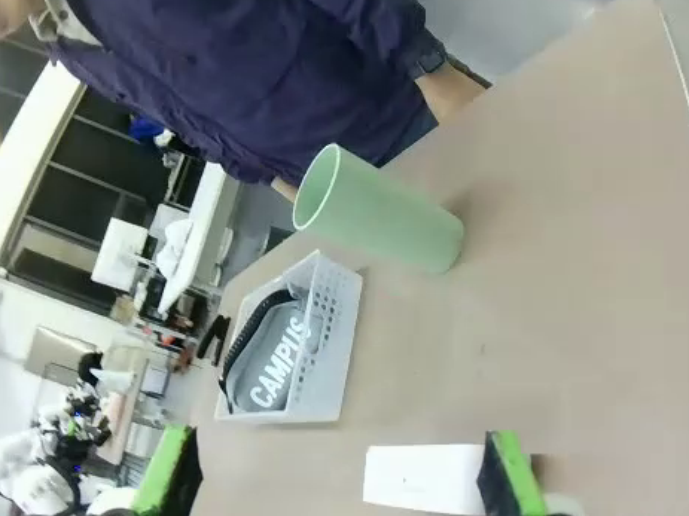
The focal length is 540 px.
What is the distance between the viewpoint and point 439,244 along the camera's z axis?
1.794 ft

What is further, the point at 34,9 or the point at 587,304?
the point at 34,9

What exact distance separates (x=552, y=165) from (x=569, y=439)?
0.240 meters

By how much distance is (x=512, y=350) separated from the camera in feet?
1.456

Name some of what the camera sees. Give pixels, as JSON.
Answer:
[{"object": "white box", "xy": [424, 478]}]

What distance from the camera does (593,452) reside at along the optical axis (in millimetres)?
328

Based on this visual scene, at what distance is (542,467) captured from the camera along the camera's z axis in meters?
0.366

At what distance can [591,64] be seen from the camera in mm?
436

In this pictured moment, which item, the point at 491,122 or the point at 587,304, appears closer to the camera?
the point at 587,304

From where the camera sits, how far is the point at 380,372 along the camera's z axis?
2.182 feet

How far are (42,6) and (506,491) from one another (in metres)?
0.914

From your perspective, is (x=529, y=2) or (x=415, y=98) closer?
(x=415, y=98)

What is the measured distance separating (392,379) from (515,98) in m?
0.350

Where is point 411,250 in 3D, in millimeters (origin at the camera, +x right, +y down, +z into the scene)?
(67, -8, 536)

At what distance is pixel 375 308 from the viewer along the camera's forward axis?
0.736m

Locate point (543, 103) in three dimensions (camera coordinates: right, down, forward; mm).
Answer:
(198, -152, 498)

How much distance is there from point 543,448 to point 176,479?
0.335 metres

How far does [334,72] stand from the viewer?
783 mm
